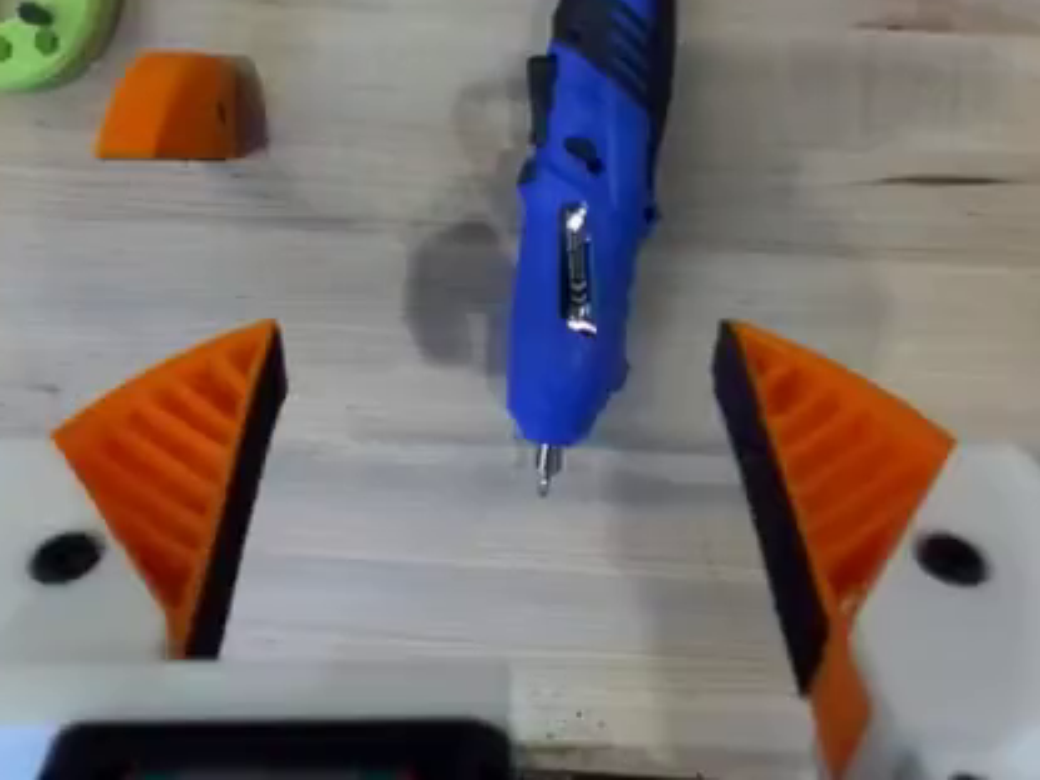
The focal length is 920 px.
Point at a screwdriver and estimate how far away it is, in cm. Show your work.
Location: (600, 76)
Edges: (521, 194), (658, 209)
Size in the image = sqrt((658 - 521)**2 + (209 - 194)**2) = 138 px
Real size ~ 5.3 cm
Depth = focal length * real size / size in the image = 920 * 5.3 / 138 = 35.3 cm
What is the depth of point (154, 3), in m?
0.372
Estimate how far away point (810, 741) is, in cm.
41.8
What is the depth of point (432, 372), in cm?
39.5
